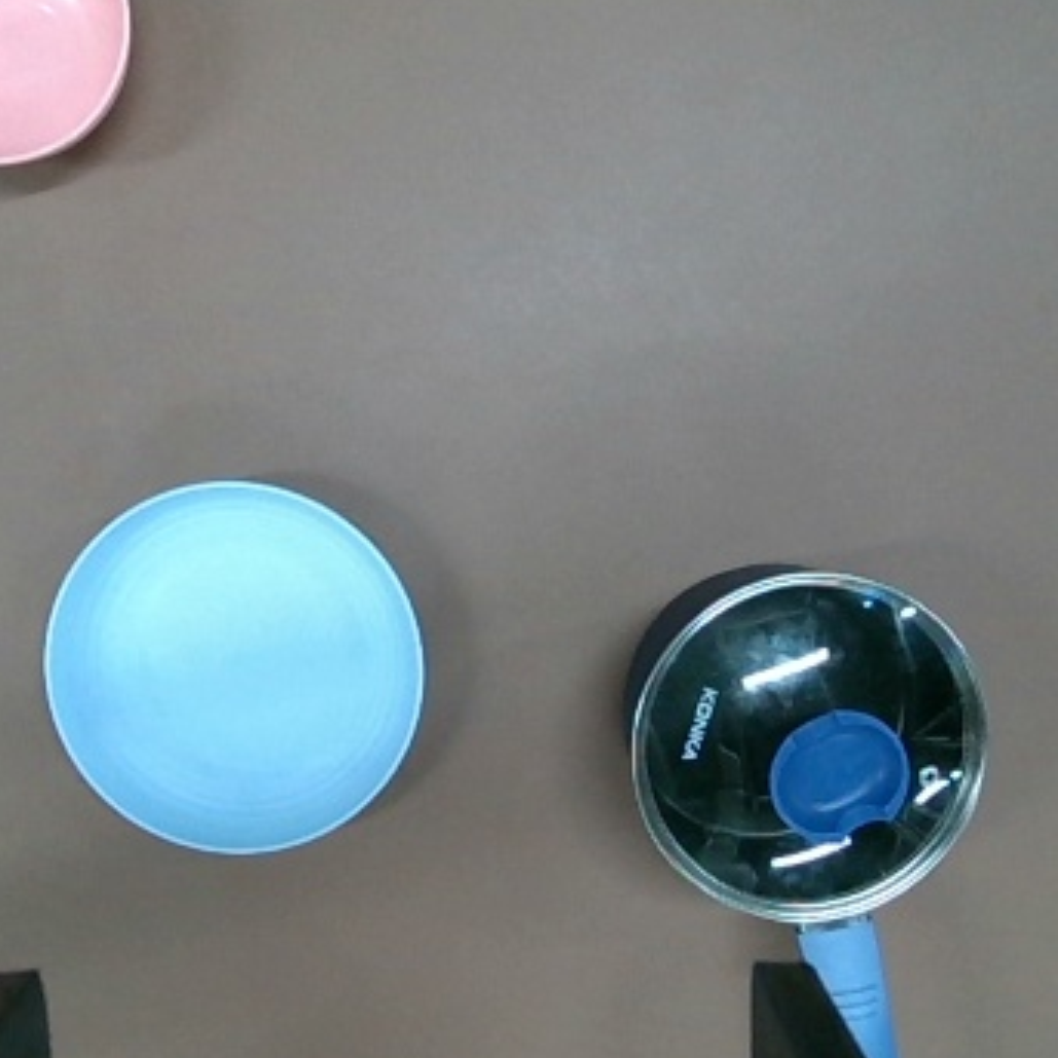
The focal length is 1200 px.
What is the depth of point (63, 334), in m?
0.62
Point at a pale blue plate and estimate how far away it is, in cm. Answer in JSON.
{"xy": [235, 670], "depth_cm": 62.1}
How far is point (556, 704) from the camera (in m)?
0.65
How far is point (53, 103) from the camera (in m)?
0.59
